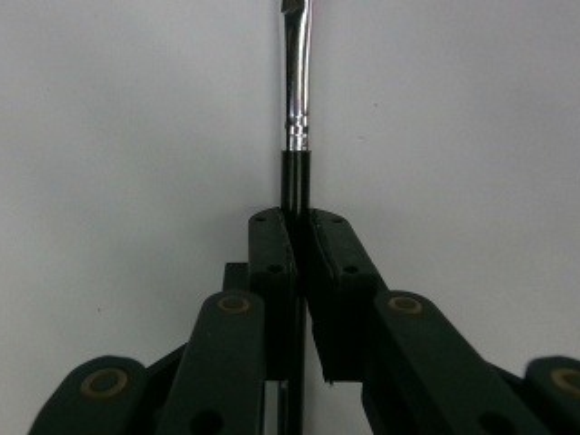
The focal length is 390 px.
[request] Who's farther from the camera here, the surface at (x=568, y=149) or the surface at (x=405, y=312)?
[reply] the surface at (x=568, y=149)
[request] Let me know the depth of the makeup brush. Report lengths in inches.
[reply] 4 inches
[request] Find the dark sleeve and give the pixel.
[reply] no dark sleeve visible
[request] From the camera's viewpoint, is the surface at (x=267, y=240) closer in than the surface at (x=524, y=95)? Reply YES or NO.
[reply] YES
